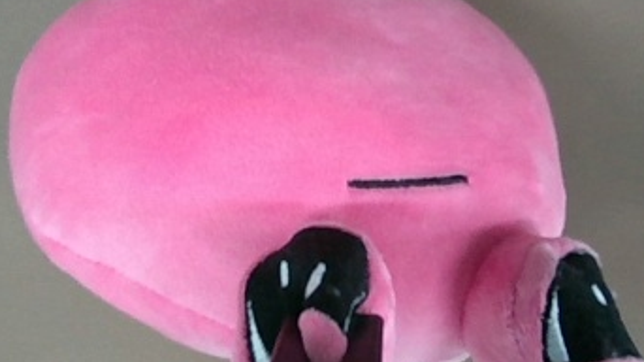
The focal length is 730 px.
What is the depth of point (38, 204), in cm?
20.1
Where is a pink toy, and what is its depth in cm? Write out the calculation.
Pixel: (230, 104)
Opposite edges: (14, 104), (562, 230)
Span in pixels = √((562 − 14)² + (230 − 104)²) = 562 px
Real span ≈ 16.7 cm
Distance = focal length × real span ÷ span in pixels = 730 × 16.7 ÷ 562 = 21.7 cm
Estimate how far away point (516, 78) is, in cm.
23.8
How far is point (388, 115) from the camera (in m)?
0.205
